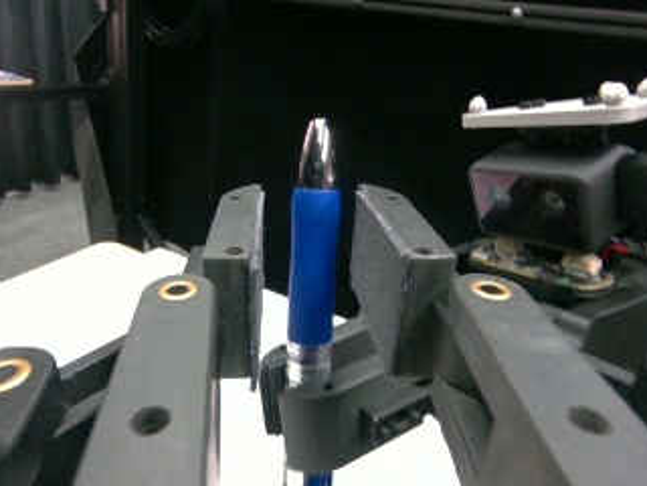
Q1. What's the blue rubber grip @ <316, 205>'s width? Reply in plain English.
A1. I'd put it at 11mm.

Q2. I want to know how far the blue rubber grip @ <316, 205> is from the camera. Reply in plain English.
A2. 110mm from the camera.

Q3. How long is the blue rubber grip @ <316, 205> from one end to the other? Reply in plain English.
A3. It comes to about 40mm.

